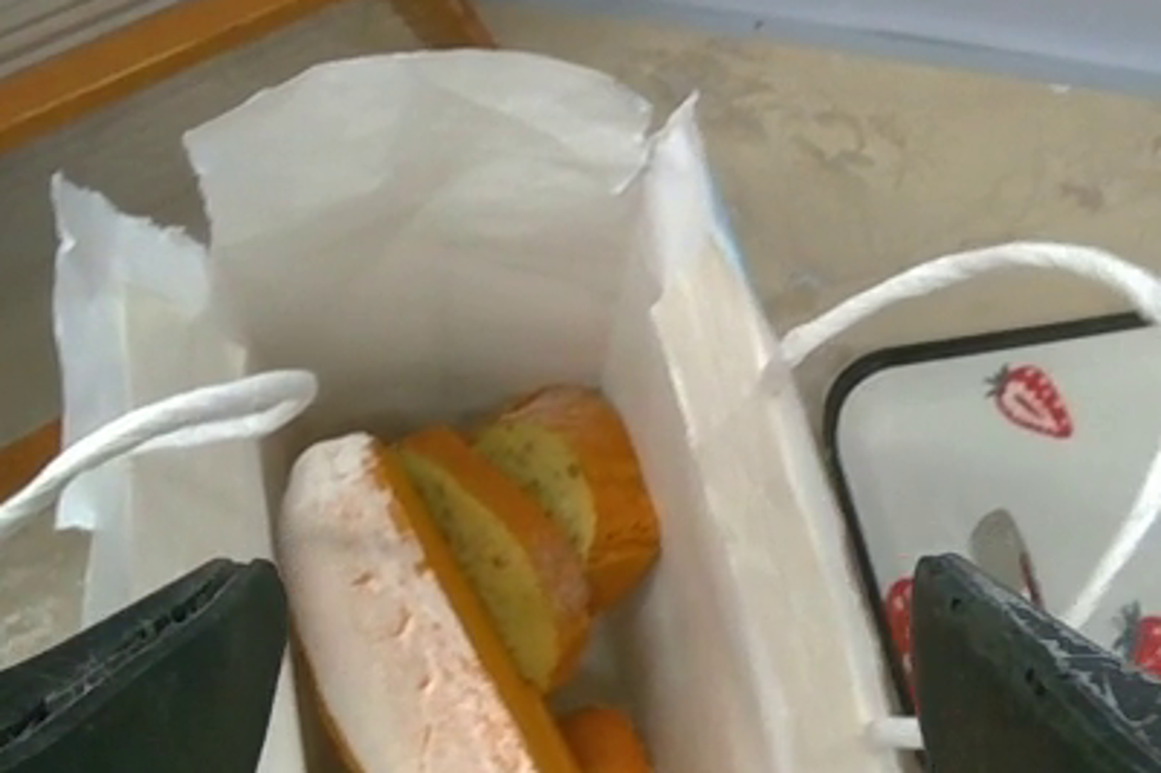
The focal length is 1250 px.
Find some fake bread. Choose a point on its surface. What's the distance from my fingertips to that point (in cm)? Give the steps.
Where the fingertips would meet: at (592, 576), depth ≈ 14.8 cm
Fake bread: at (557, 441), depth ≈ 39.6 cm
Forward = object depth − fingertip depth = 39.6 − 14.8 = 24.8 cm
Right of the fingertips ≈ -2.3 cm
Down from the fingertips ≈ -0.3 cm
Total distance = √(forward² + right² + down²) = √(24.8² + (-2.3)² + (-0.3)²) = 24.9 cm
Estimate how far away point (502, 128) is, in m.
0.30
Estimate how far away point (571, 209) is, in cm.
32.9
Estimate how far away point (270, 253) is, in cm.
31.0
